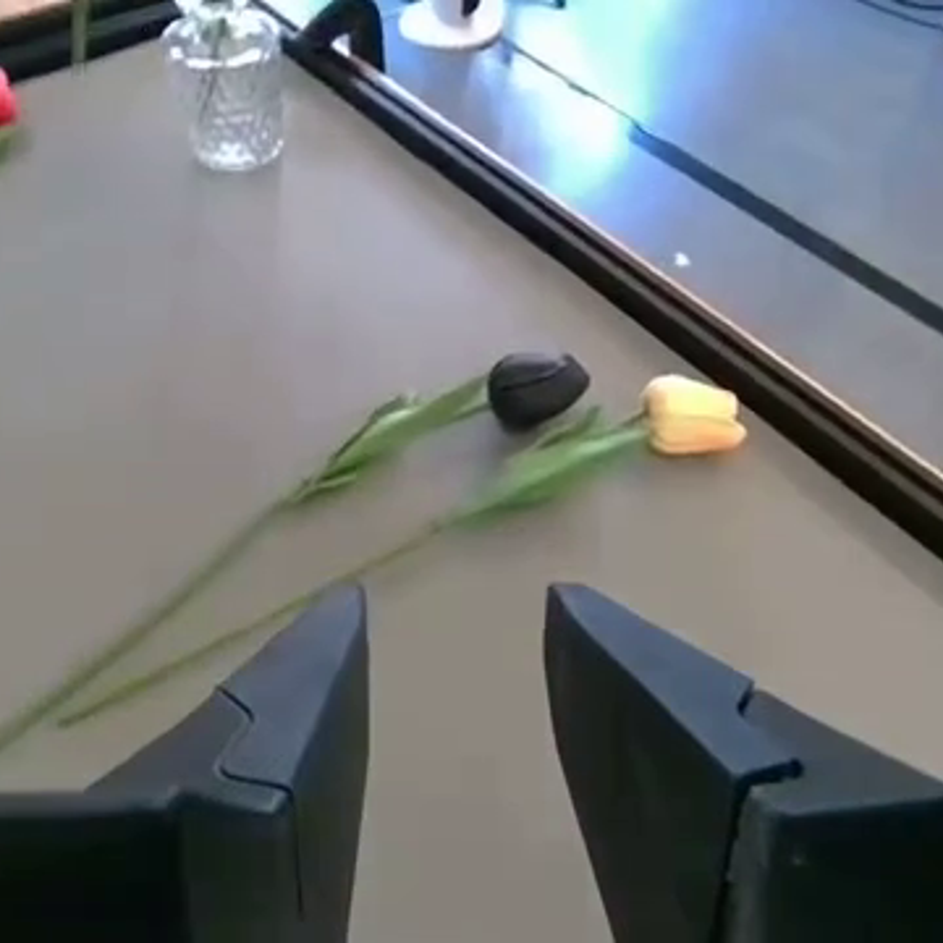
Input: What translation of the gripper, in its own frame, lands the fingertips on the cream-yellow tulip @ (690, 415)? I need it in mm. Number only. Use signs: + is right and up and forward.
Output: 123, -55, 274
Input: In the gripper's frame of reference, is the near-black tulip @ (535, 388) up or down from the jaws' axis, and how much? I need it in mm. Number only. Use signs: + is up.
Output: -46
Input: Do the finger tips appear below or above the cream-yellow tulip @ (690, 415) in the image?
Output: Below
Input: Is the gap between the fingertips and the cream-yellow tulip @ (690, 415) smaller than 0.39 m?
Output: Yes
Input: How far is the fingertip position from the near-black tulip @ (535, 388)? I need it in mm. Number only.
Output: 294
